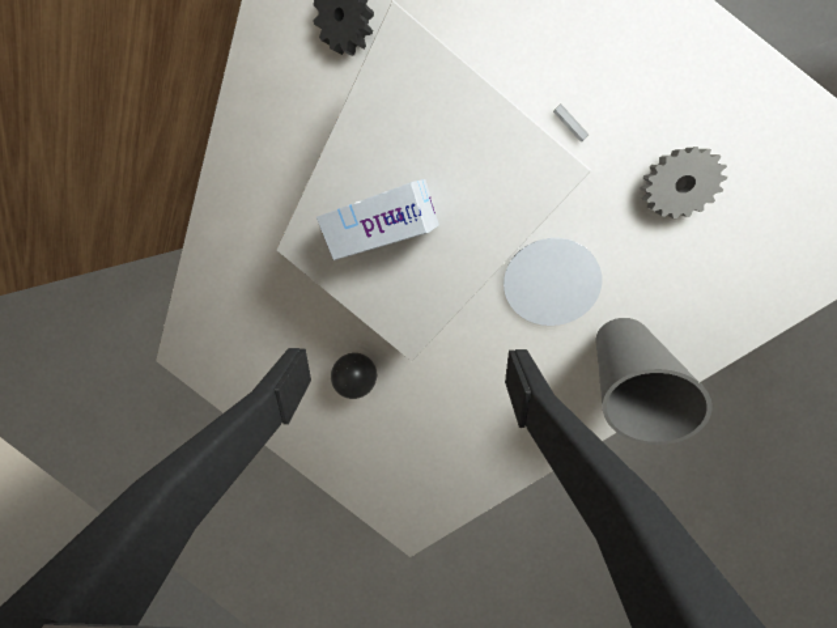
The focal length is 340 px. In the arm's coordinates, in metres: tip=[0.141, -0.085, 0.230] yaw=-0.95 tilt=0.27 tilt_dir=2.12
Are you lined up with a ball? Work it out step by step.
Ball: pixel (353, 376)
Going straight down, the gripper lands at: (468, 265)
Offset right in the picture ≈ -0.141 m
Offset up in the picture ≈ -0.162 m
Picture right, in the arm's axes = (cos(yaw), sin(yaw)) = (cos(-0.95), sin(-0.95)) = (0.582, -0.813)
Picture up, in the arm's axes = (-sin(yaw), cos(yaw)) = (0.813, 0.582)
Move = offset right * picture right + offset up * picture up = -0.141 * (0.582, -0.813) + (-0.162) * (0.813, 0.582) = (-0.214, 0.020) m
New position = tip + move = (0.141, -0.085) + (-0.214, 0.020) = (-0.073, -0.065) m
Length of the move = sqrt((-0.214)^2 + 0.020^2) = 0.215 m
Lined up (within 0.02 m)? 0.215 >= 0.02, so no
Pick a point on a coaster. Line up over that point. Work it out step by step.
Coaster: pixel (552, 281)
Going straight down, the gripper lands at: (468, 265)
Offset right in the picture ≈ 0.070 m
Offset up in the picture ≈ -0.038 m
Picture right, in the arm's axes = (cos(yaw), sin(yaw)) = (cos(-0.95), sin(-0.95)) = (0.582, -0.813)
Picture up, in the arm's axes = (-sin(yaw), cos(yaw)) = (0.813, 0.582)
Move = offset right * picture right + offset up * picture up = 0.070 * (0.582, -0.813) + (-0.038) * (0.813, 0.582) = (0.010, -0.079) m
New position = tip + move = (0.141, -0.085) + (0.010, -0.079) = (0.151, -0.164) m
Length of the move = sqrt(0.010^2 + (-0.079)^2) = 0.080 m
Lined up before the move (within 0.02 m)? 0.080 >= 0.02, so no
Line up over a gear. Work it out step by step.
Gear: pixel (695, 187)
Going straight down, the gripper lands at: (468, 265)
Offset right in the picture ≈ 0.162 m
Offset up in the picture ≈ 0.053 m
Picture right, in the arm's axes = (cos(yaw), sin(yaw)) = (cos(-0.95), sin(-0.95)) = (0.582, -0.813)
Picture up, in the arm's axes = (-sin(yaw), cos(yaw)) = (0.813, 0.582)
Move = offset right * picture right + offset up * picture up = 0.162 * (0.582, -0.813) + 0.053 * (0.813, 0.582) = (0.137, -0.101) m
New position = tip + move = (0.141, -0.085) + (0.137, -0.101) = (0.278, -0.186) m
Length of the move = sqrt(0.137^2 + (-0.101)^2) = 0.170 m
Lined up before the move (within 0.02 m)? 0.170 >= 0.02, so no
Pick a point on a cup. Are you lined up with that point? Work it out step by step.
Cup: pixel (649, 395)
Going straight down, the gripper lands at: (468, 265)
Offset right in the picture ≈ 0.160 m
Offset up in the picture ≈ -0.117 m
Picture right, in the arm's axes = (cos(yaw), sin(yaw)) = (cos(-0.95), sin(-0.95)) = (0.582, -0.813)
Picture up, in the arm's axes = (-sin(yaw), cos(yaw)) = (0.813, 0.582)
Move = offset right * picture right + offset up * picture up = 0.160 * (0.582, -0.813) + (-0.117) * (0.813, 0.582) = (-0.002, -0.198) m
New position = tip + move = (0.141, -0.085) + (-0.002, -0.198) = (0.139, -0.283) m
Length of the move = sqrt((-0.002)^2 + (-0.198)^2) = 0.198 m
Lined up (within 0.02 m)? 0.198 >= 0.02, so no
